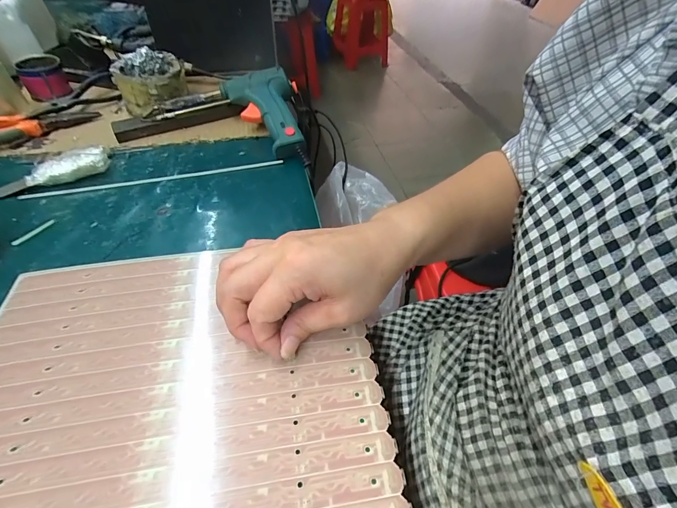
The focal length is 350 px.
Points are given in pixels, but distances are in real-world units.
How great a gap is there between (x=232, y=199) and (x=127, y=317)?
0.541ft

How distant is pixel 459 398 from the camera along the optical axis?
0.27 m

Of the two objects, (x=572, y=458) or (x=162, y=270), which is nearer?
(x=572, y=458)

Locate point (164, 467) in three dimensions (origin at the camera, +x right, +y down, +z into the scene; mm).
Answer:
(-102, 126, 207)

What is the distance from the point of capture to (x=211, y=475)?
0.670ft

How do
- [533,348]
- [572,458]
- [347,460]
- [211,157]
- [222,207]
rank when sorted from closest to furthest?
[572,458]
[533,348]
[347,460]
[222,207]
[211,157]

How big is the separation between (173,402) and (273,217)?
20.0 cm

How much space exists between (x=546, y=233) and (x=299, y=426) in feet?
0.63

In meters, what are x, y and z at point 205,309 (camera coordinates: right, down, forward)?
(-0.107, 0.045, 0.283)

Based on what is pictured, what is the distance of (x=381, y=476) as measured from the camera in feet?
0.68

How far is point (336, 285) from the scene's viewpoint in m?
0.22

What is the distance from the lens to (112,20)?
2.150 feet

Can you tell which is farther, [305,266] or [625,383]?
[305,266]

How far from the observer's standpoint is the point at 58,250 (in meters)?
0.34

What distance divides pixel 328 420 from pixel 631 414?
0.520ft

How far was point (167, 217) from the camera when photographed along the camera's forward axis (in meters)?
0.37

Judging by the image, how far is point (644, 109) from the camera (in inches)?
6.72

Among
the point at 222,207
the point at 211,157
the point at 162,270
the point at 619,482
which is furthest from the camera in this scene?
the point at 211,157

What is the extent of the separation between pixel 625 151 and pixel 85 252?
0.41 meters

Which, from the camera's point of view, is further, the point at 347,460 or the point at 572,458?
the point at 347,460

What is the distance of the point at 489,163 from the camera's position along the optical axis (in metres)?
0.35

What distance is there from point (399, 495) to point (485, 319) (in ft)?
0.59

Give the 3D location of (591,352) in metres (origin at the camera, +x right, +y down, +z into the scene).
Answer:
(0.119, 0.046, 0.163)
